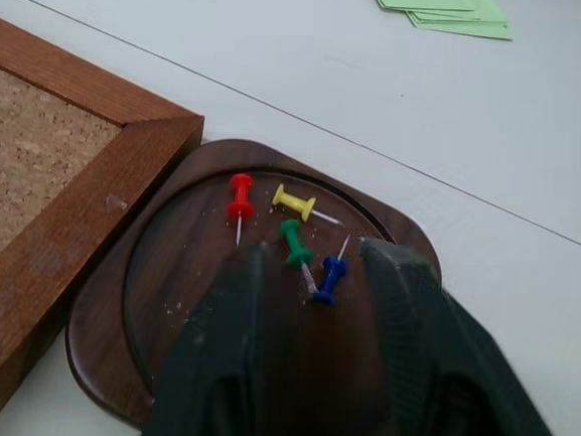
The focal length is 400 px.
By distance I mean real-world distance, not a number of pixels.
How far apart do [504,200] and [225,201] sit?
0.424 feet

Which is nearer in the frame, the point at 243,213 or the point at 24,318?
the point at 24,318

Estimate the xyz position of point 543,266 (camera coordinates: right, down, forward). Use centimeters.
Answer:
(10.4, 2.0, 16.5)

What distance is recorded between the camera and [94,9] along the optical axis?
17.5 centimetres

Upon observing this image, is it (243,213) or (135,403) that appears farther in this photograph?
(243,213)

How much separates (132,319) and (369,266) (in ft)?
0.203

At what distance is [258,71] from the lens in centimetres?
18.3

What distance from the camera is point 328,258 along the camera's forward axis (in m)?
0.128

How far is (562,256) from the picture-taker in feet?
0.563

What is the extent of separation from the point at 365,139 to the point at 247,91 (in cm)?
5.7

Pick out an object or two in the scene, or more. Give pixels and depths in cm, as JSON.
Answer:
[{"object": "tray", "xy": [110, 323], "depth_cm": 9.8}]

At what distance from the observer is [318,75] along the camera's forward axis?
196 millimetres

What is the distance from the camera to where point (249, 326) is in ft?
0.217

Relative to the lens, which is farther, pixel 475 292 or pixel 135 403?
pixel 475 292

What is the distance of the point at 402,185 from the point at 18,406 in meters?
0.148

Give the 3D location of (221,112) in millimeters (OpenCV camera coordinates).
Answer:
(-29, -44, 162)

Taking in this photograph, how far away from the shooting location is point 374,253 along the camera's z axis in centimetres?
9.4

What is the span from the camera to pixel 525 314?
0.484ft
